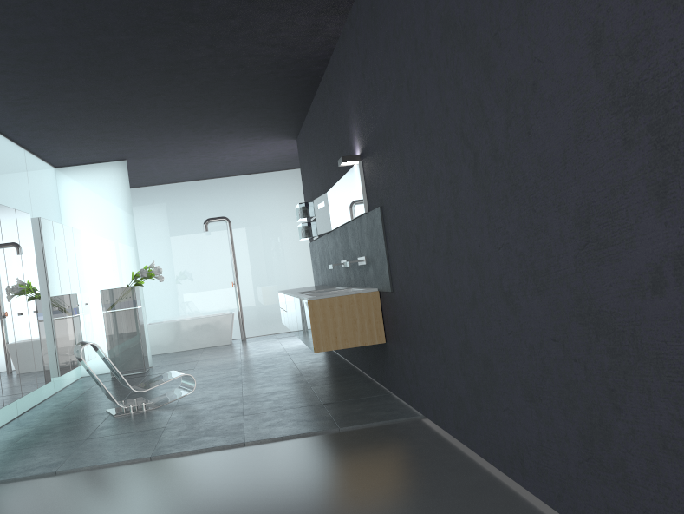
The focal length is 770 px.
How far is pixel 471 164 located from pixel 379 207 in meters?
2.77

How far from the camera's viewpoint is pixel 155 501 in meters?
5.01

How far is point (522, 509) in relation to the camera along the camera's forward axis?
4015 millimetres

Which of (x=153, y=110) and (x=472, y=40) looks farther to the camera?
(x=153, y=110)

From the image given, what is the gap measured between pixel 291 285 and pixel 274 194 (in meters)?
2.17

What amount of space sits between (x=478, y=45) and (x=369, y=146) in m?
3.31

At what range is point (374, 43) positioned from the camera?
6561mm

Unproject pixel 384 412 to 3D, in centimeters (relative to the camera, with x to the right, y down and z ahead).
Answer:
(38, 140, 693)

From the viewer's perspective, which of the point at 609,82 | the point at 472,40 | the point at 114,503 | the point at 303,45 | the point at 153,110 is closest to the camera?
the point at 609,82

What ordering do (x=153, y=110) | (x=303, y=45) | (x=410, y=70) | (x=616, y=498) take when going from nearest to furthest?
(x=616, y=498) < (x=410, y=70) < (x=303, y=45) < (x=153, y=110)

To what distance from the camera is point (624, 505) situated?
3110mm

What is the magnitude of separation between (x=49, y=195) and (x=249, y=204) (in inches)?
224

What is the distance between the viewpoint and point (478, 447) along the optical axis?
198 inches

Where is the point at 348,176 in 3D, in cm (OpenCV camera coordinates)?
(8, -89, 858)

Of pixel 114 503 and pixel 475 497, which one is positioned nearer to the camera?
pixel 475 497

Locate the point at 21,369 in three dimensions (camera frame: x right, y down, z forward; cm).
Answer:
(-367, 128, 867)

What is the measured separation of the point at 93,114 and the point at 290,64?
2923 mm

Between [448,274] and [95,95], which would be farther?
[95,95]

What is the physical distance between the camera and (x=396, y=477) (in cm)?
487

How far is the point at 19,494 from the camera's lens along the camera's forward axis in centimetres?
565

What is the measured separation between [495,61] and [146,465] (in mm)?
4145

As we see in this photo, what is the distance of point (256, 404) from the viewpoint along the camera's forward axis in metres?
8.27

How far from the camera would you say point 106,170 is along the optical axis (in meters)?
13.7
